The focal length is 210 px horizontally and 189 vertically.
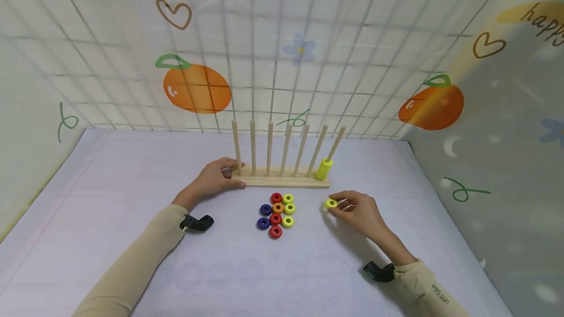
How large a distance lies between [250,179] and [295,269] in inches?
9.94

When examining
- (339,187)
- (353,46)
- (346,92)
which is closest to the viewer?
(353,46)

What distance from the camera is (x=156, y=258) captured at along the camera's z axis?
379 mm

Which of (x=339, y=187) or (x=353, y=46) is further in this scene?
(x=339, y=187)

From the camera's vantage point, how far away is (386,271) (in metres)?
0.403

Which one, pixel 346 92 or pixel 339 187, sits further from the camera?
pixel 339 187

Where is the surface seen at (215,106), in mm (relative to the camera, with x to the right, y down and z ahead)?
(-183, -154, 566)

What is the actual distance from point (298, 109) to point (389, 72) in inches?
9.46

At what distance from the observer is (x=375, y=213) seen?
1.376ft

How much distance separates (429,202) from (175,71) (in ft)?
2.412

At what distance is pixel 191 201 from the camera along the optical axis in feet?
1.497

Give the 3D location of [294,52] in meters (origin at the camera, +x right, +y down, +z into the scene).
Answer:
(0.023, -0.246, 0.446)

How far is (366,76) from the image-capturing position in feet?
1.665

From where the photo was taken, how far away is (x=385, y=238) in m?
0.391

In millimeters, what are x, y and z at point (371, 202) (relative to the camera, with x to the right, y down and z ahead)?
(178, 100, 428)

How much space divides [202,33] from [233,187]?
367mm

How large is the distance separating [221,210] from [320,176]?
0.267m

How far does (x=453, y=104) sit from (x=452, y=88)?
0.156ft

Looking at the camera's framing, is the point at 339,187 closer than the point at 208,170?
No

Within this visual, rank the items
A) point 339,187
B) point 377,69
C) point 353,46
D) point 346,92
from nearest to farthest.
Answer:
point 353,46 → point 377,69 → point 346,92 → point 339,187

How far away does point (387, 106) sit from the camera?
598 mm

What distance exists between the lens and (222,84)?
50.9 centimetres

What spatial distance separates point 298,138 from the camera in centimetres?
71.2
